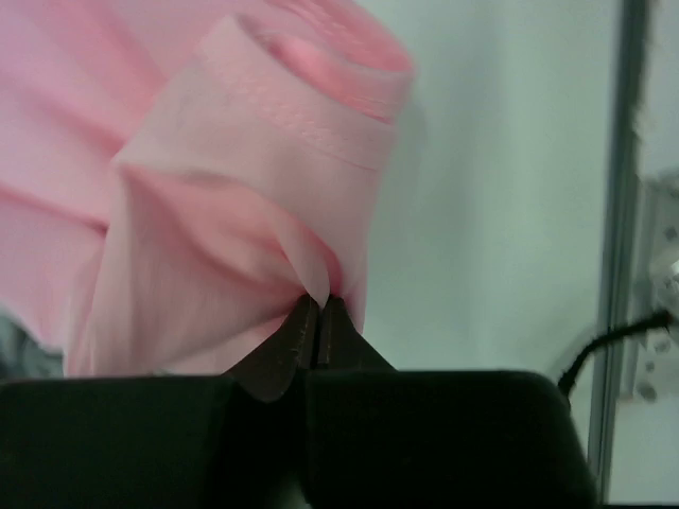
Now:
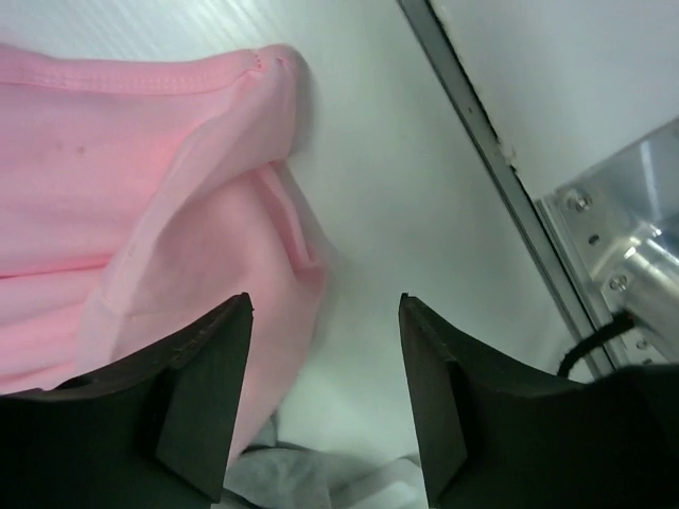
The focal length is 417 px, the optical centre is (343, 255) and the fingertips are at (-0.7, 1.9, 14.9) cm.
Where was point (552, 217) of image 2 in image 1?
[643, 202]
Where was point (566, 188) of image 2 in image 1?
[672, 178]
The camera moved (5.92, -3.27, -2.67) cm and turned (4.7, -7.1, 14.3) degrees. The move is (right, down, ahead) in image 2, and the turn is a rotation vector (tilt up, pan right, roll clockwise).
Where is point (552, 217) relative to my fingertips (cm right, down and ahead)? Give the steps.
Match in image 1: (643, 202)
Lens distortion: small
Corrected for the turn = (643, 202) rotated by (-4.7, 7.1, -14.3) degrees = (702, 147)
Parallax in x = 702 - 552 = 150 px
Pixels from centre = 702 - 343 = 359 px
Depth = (focal length * move right - pixels from centre * move ahead) / parallax = (417 * 5.92 - 359 * (-2.67)) / 150 = (2468.64 - (-958.53)) / 150 = 3427.17 / 150 = 22.8 cm
Right of the camera = (x - centre x) * depth / focal length = (552 - 343) * 22.8 / 417 = 11.4 cm
Down from the camera = (y - centre y) * depth / focal length = (217 - 255) * 22.8 / 417 = -2.1 cm
Offset = (right, down, depth) - fingertips = (11.4, -2.1, 22.8) - (-0.7, 1.9, 14.9) = (12.1, -4.0, 7.9) cm
Is that point where the fingertips would close? no
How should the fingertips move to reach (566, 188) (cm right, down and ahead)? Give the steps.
Match in image 1: (672, 178)
Lens distortion: small
Corrected for the turn = (672, 178) rotated by (-4.7, 7.1, -14.3) degrees = (727, 114)
Parallax in x = 727 - 566 = 161 px
Pixels from centre = 727 - 343 = 384 px
Depth = (focal length * move right - pixels from centre * move ahead) / parallax = (417 * 5.92 - 384 * (-2.67)) / 161 = (2468.64 - (-1025.28)) / 161 = 3493.92 / 161 = 21.7 cm
Right of the camera = (x - centre x) * depth / focal length = (566 - 343) * 21.7 / 417 = 11.6 cm
Down from the camera = (y - centre y) * depth / focal length = (188 - 255) * 21.7 / 417 = -3.5 cm
Offset = (right, down, depth) - fingertips = (11.6, -3.5, 21.7) - (-0.7, 1.9, 14.9) = (12.3, -5.4, 6.8) cm
Is that point where the fingertips would close? no
